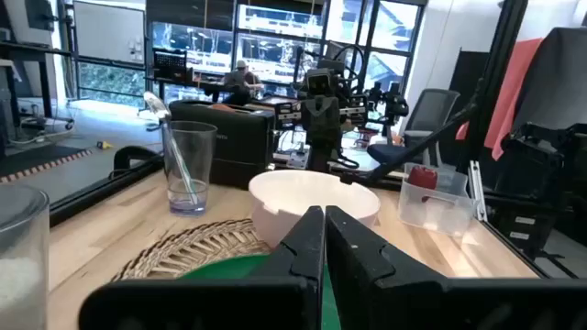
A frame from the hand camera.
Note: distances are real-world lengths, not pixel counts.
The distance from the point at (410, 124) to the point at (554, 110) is 1.4 m.
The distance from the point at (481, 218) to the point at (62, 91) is 5.9 m.
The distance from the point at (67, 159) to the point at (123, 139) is 0.8 m.
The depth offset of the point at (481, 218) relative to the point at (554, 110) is -2.1 m.
